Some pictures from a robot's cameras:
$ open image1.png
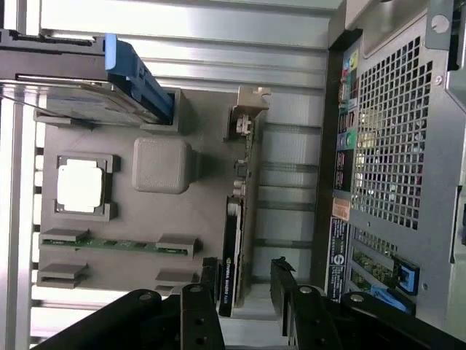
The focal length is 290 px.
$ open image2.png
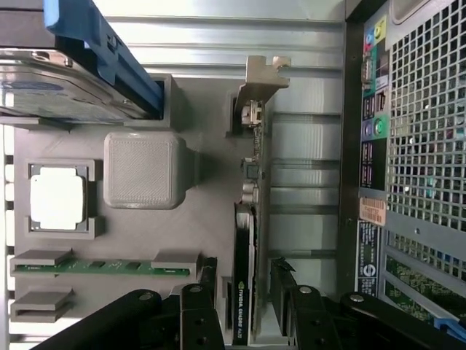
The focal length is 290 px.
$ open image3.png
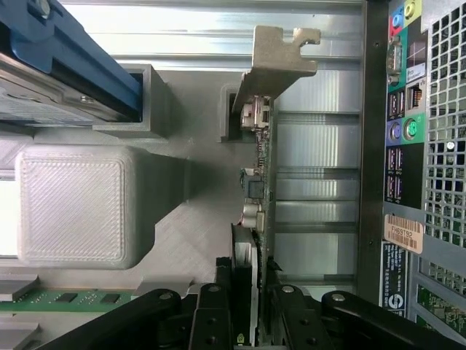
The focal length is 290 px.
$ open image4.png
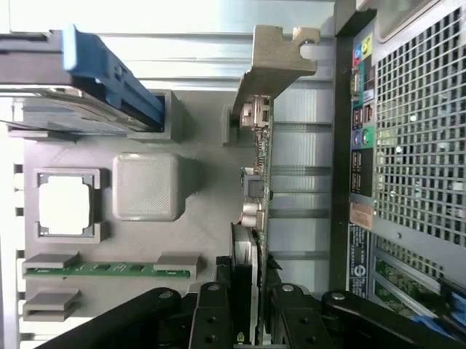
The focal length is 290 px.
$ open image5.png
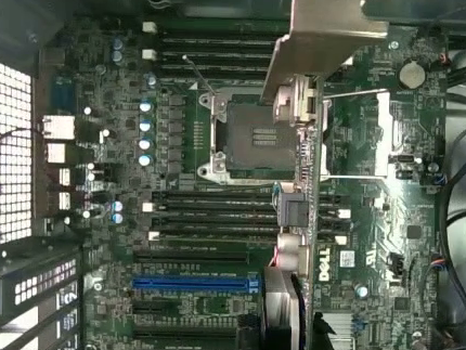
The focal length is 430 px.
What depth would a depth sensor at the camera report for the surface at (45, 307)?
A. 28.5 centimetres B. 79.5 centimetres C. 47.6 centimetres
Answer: A. 28.5 centimetres
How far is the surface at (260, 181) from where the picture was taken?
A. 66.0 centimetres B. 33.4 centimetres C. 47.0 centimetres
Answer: B. 33.4 centimetres
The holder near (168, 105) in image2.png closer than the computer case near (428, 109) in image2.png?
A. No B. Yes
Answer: A. No
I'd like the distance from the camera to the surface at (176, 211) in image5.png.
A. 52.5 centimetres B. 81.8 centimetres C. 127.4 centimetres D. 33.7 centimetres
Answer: D. 33.7 centimetres
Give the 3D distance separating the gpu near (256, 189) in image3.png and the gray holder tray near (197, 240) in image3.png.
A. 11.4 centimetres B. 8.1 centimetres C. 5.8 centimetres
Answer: B. 8.1 centimetres
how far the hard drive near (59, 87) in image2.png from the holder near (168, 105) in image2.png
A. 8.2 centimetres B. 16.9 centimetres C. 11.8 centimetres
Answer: A. 8.2 centimetres
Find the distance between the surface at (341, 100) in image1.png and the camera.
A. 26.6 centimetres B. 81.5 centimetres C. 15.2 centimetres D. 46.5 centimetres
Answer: A. 26.6 centimetres
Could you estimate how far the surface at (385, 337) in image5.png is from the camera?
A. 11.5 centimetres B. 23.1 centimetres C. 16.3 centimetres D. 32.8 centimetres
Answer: D. 32.8 centimetres
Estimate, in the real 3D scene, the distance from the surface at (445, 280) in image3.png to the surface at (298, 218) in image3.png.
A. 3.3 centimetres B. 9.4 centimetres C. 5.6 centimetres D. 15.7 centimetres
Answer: B. 9.4 centimetres
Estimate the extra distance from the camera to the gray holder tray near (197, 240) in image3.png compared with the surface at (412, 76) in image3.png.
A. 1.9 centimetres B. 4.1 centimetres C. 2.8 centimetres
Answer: B. 4.1 centimetres
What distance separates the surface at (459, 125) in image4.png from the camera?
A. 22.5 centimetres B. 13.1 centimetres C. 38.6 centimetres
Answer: B. 13.1 centimetres
